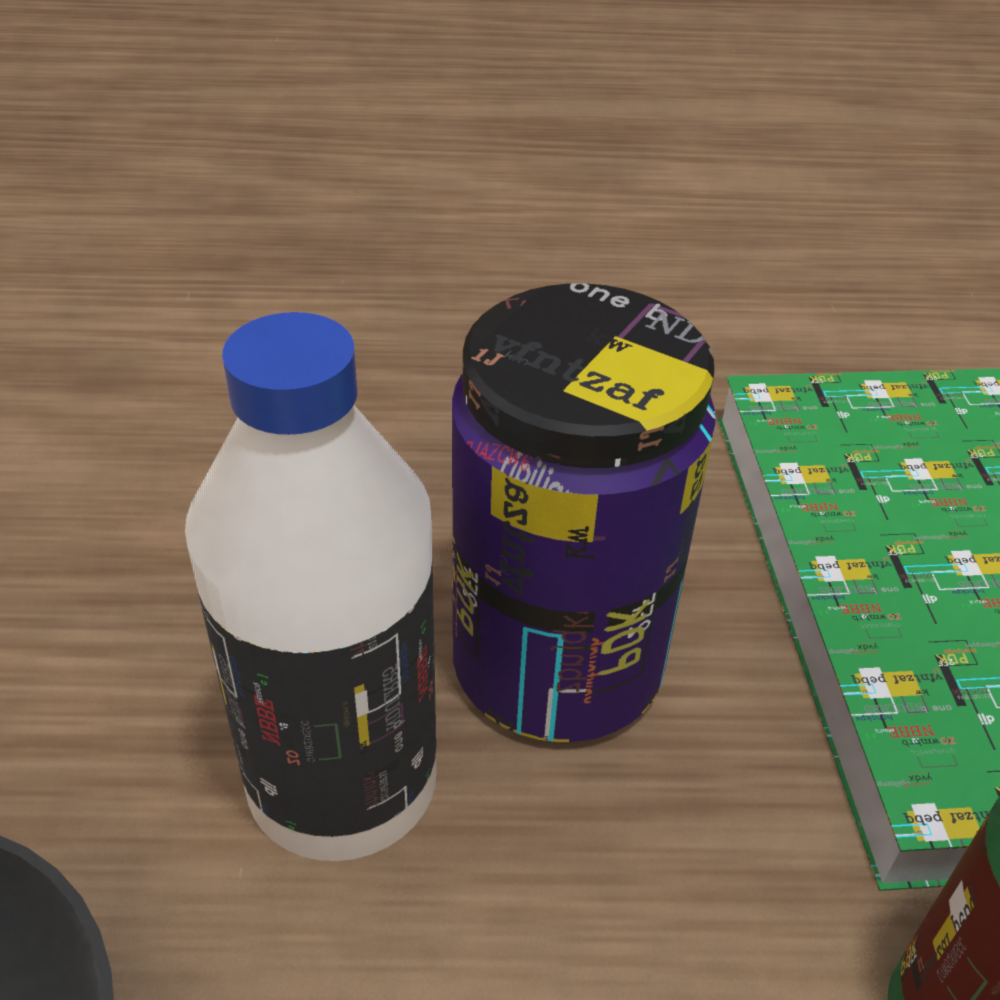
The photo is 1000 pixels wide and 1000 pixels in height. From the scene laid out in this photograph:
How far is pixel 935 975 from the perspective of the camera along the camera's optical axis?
0.296m

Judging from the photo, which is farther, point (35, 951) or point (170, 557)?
point (170, 557)

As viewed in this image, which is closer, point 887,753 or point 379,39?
point 887,753

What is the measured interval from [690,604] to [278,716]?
190mm

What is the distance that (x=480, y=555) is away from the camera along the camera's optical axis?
0.341 m

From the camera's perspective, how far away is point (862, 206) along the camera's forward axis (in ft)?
2.200

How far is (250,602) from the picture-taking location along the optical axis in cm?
27.5

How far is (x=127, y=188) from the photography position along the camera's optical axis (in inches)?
26.09

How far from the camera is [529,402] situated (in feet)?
0.988

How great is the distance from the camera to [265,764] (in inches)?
12.91

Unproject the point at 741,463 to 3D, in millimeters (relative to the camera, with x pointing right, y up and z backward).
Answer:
(105, 16, -493)

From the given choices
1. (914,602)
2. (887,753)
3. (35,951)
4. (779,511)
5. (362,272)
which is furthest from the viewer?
(362,272)

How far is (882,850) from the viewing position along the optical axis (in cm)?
35.5

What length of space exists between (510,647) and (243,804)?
0.339 feet

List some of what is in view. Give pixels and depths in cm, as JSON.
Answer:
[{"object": "jar", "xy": [574, 504], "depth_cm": 30.8}]

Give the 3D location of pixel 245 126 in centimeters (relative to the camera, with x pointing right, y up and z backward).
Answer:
(-16.3, 23.9, -72.4)

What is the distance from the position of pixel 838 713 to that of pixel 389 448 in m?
0.195

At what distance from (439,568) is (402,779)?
12.2 cm
